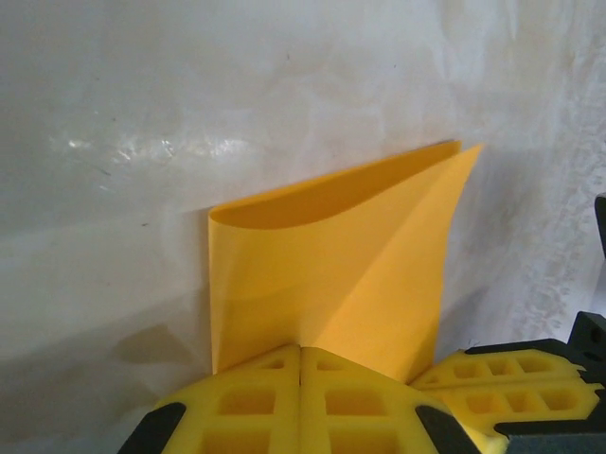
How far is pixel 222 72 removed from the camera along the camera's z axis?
6.3cm

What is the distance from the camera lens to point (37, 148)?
0.048m

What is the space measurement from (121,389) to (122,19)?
5.9cm

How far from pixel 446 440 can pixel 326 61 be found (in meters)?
0.072

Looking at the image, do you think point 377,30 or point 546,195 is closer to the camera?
point 377,30

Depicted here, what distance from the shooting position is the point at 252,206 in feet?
0.241

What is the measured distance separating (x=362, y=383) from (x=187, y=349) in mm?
34

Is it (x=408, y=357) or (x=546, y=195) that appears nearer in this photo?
(x=408, y=357)

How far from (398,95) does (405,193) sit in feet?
0.089

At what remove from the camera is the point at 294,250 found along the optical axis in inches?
3.24

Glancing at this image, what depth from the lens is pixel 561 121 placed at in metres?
0.205

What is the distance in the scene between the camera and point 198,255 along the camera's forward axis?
0.068 meters

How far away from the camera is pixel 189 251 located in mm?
67

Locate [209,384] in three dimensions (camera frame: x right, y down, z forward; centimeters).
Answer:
(-1.7, 3.0, 7.1)

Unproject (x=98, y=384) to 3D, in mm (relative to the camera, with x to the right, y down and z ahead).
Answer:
(-33, 26, 61)

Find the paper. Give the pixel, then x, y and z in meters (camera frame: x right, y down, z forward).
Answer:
(331, 255), at (0.009, 0.006, 0.092)

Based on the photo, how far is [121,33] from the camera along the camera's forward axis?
5.1 cm
